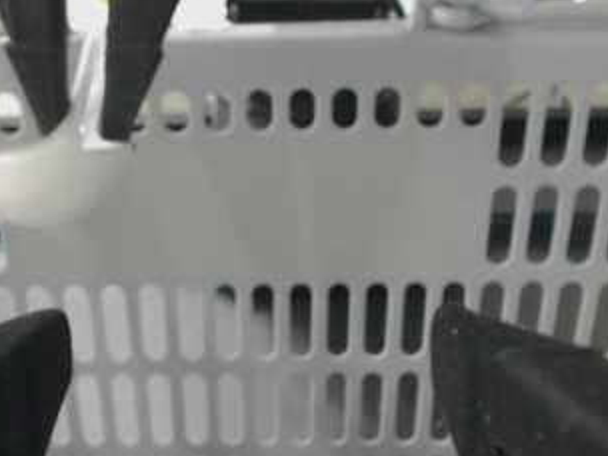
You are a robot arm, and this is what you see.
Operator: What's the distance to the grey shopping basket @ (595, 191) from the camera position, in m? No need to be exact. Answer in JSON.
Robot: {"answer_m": 0.37}
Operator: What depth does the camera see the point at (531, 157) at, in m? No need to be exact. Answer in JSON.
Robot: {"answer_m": 0.38}
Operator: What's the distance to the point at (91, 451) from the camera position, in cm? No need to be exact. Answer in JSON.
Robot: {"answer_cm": 43}
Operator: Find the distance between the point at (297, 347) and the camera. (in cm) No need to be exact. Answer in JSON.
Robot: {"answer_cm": 39}
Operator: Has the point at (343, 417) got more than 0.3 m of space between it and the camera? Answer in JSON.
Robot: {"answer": true}
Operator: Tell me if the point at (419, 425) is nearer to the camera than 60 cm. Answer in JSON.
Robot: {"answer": true}
